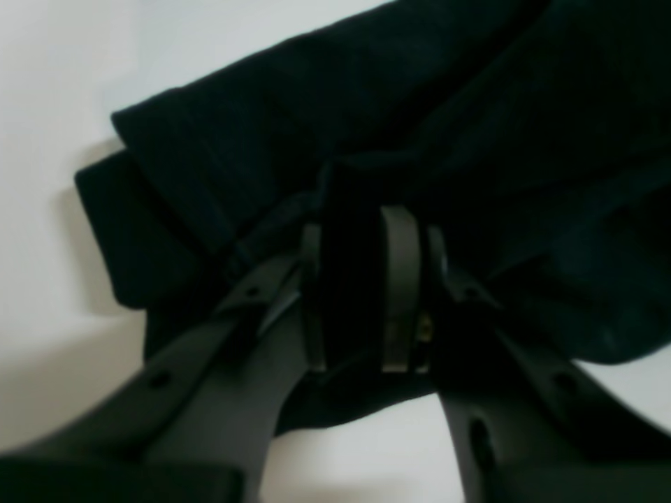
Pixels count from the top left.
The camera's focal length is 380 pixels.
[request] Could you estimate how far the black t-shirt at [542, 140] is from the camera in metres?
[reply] 0.103
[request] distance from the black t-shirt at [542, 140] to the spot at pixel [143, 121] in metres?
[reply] 0.111
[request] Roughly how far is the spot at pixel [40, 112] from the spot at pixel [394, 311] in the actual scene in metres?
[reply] 0.124
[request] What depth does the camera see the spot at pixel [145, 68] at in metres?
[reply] 0.118
